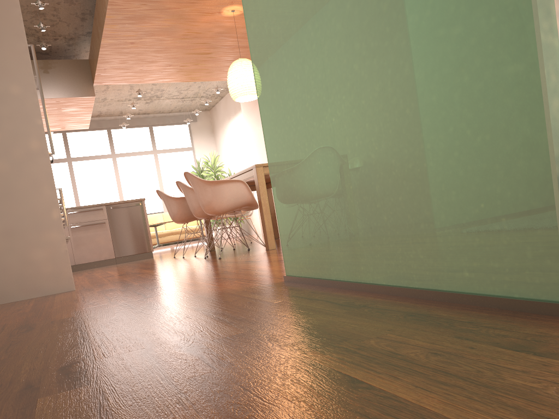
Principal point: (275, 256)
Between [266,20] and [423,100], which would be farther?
[266,20]

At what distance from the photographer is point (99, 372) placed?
1.10 meters

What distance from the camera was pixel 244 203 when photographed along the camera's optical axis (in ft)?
15.1

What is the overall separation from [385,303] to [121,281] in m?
2.78

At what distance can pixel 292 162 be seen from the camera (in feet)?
6.23

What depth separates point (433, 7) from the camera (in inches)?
44.2

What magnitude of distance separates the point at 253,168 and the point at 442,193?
11.3 feet

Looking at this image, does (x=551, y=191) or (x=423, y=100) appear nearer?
(x=551, y=191)

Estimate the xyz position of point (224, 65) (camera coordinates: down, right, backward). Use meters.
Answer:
(-3.01, -0.82, -7.60)

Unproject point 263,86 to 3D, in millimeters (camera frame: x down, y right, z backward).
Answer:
(-708, -50, -2009)

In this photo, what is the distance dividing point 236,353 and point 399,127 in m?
0.74

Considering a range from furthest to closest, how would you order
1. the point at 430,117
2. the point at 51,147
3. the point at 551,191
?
the point at 51,147, the point at 430,117, the point at 551,191

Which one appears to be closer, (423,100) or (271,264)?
(423,100)

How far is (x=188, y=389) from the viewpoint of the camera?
883 millimetres

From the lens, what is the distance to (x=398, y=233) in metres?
1.38

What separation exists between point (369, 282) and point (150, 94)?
10.1 metres

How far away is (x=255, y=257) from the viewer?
155 inches

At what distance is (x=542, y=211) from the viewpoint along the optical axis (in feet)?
3.16

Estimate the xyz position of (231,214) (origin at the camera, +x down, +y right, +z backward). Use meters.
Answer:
(-0.49, -0.52, -5.63)

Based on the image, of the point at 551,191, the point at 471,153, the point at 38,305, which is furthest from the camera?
the point at 38,305

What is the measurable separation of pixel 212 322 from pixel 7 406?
2.08ft

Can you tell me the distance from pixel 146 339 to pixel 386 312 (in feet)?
2.22

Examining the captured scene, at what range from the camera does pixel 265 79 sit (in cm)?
199
